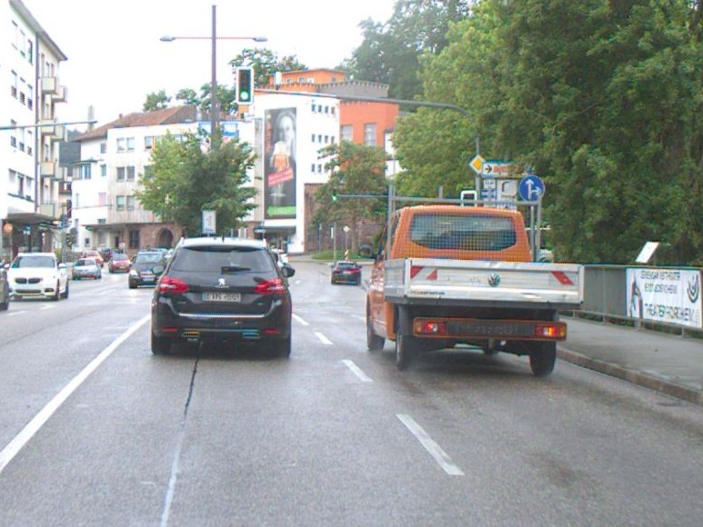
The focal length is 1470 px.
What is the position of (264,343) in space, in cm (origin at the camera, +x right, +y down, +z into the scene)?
(-117, 102, 1955)

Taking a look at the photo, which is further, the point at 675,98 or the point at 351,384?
the point at 675,98

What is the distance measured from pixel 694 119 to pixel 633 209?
13.1 feet

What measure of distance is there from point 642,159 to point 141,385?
27.3 meters

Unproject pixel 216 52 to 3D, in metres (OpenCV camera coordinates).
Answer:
(-5.83, -8.73, 63.15)

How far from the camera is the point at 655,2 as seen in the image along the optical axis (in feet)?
120

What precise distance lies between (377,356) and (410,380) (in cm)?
271

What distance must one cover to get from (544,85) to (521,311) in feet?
72.4

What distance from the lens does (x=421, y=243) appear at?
59.4ft

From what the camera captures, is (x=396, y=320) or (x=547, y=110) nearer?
(x=396, y=320)

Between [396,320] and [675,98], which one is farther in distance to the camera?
[675,98]

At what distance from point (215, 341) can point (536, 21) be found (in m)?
21.4

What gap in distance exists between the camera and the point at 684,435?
37.1 feet

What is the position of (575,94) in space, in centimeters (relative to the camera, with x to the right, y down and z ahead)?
(572, -414, 3802)

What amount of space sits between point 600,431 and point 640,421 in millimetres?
697

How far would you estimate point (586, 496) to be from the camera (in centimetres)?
864

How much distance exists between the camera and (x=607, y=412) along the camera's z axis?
496 inches

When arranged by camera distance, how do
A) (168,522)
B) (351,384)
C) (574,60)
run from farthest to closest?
(574,60), (351,384), (168,522)

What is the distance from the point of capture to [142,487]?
860cm

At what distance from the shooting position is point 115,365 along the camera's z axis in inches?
617

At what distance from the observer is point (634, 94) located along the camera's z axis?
4002cm

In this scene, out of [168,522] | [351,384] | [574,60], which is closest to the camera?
[168,522]

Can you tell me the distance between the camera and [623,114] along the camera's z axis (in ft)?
126
